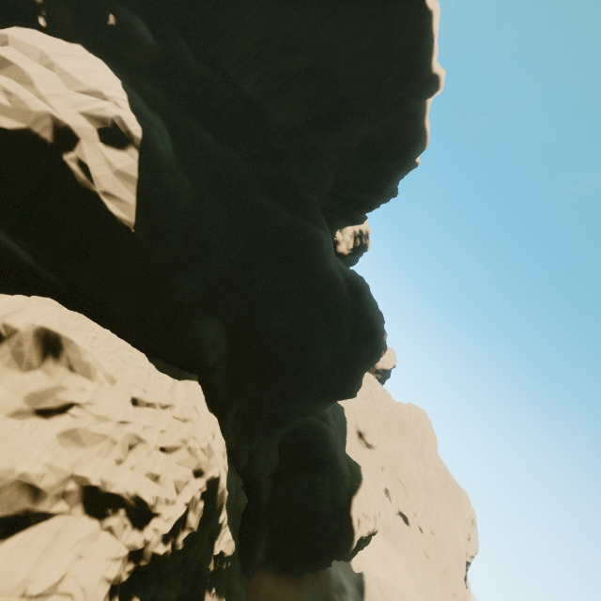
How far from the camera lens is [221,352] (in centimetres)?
2292

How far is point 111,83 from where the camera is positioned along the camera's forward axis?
1634cm

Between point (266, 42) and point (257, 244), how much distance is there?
1539cm

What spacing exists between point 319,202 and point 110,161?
2407 cm

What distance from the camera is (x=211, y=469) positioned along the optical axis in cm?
1350

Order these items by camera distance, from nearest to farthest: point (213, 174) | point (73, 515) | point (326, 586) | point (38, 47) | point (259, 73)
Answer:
1. point (73, 515)
2. point (38, 47)
3. point (213, 174)
4. point (259, 73)
5. point (326, 586)

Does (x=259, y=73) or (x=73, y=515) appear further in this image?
(x=259, y=73)

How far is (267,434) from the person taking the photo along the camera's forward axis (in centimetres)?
2953

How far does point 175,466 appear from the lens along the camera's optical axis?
12.8 meters

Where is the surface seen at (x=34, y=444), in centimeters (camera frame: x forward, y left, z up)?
(916, 811, -439)

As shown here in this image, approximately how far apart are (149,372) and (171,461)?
4.25m

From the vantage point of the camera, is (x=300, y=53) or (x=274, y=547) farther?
(x=274, y=547)

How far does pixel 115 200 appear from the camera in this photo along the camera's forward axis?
15852 mm

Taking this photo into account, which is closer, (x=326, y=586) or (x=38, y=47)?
(x=38, y=47)

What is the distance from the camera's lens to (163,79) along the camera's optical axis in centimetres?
2158

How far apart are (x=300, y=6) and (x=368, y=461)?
253ft

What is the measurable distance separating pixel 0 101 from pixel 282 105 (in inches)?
772

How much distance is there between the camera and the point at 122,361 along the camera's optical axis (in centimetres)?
1280

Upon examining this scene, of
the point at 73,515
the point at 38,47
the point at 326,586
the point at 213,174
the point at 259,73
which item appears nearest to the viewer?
the point at 73,515

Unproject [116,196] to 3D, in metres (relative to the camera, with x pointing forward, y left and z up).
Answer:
(15.88, 9.70, 5.48)

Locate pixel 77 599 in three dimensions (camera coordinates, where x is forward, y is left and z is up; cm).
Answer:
(927, 688, -922)

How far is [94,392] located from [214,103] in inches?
925

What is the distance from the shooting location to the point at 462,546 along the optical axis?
6019 cm
